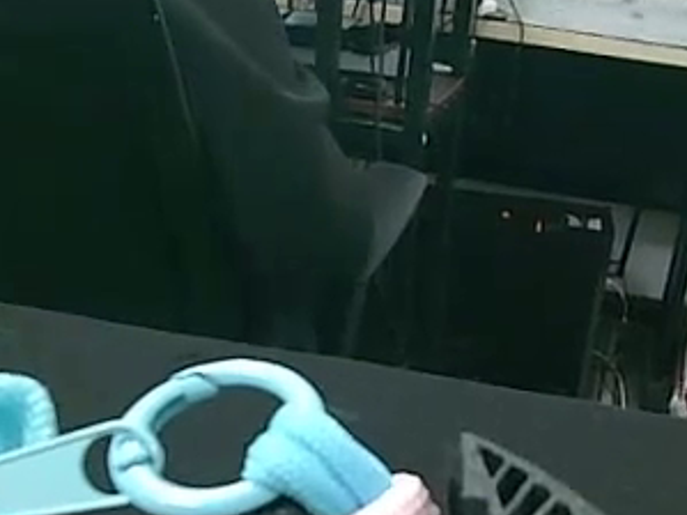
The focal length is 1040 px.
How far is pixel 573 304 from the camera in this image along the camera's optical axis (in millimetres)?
1519

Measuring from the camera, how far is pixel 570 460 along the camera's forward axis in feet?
1.29

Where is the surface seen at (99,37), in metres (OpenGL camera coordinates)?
(-0.130, 0.118, -0.592)

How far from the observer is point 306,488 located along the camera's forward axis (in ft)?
0.38

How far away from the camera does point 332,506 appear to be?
11.7 cm

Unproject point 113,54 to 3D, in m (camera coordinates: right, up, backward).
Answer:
(-0.124, 0.111, -0.599)

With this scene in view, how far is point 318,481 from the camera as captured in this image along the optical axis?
116 millimetres

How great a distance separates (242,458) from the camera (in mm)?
398

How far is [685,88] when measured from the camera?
150.7cm

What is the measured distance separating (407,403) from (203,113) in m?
0.29

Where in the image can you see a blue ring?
(224, 431)

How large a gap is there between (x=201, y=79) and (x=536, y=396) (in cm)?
31.7

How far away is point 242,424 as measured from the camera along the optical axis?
0.42 meters
